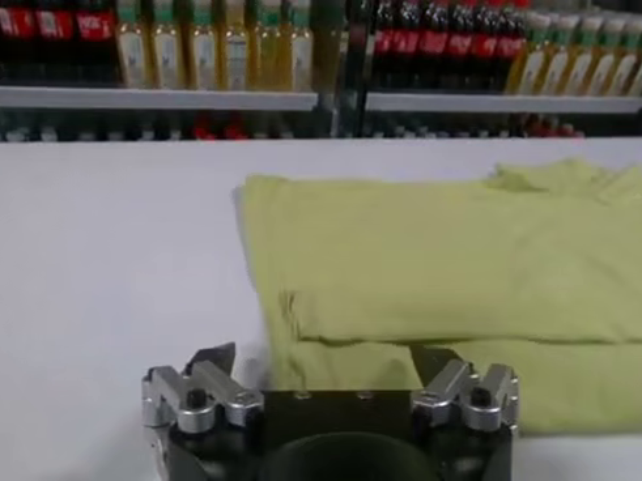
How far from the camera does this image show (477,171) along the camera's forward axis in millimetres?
516

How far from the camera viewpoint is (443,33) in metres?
1.045

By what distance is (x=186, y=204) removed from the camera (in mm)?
379

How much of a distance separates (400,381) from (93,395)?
0.169m

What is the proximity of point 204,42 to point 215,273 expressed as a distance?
2.538 ft

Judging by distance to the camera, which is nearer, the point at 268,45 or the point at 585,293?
the point at 585,293

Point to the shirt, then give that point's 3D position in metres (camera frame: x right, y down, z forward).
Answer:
(468, 262), at (0.118, 0.017, 0.349)

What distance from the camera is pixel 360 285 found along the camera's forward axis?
30.8cm

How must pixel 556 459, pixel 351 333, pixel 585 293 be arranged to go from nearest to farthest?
pixel 556 459 < pixel 351 333 < pixel 585 293

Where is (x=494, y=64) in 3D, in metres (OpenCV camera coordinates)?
(0.446, -0.452, 1.124)

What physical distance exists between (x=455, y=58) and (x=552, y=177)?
68.8cm

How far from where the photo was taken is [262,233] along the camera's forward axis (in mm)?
351

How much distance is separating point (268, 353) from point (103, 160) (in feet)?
1.022

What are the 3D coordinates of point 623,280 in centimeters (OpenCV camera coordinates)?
(24.2, 3.2, 35.2)

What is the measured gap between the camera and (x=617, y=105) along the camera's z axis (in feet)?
4.101

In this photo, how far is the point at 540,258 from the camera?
367mm

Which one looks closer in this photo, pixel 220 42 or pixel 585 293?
pixel 585 293

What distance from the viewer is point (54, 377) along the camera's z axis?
212mm
